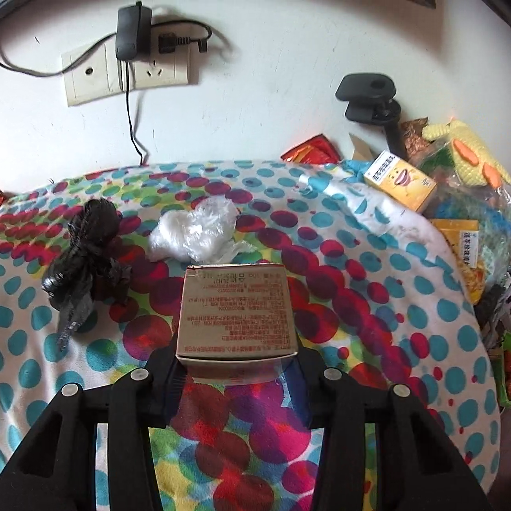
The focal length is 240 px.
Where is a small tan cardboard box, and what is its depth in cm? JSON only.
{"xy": [237, 336], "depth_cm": 8.7}
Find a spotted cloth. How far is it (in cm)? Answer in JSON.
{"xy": [379, 298], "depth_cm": 17.4}
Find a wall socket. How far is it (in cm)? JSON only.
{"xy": [145, 77], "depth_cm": 21.2}
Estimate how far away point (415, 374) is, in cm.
12.8
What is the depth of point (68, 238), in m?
0.21
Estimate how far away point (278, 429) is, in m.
0.11
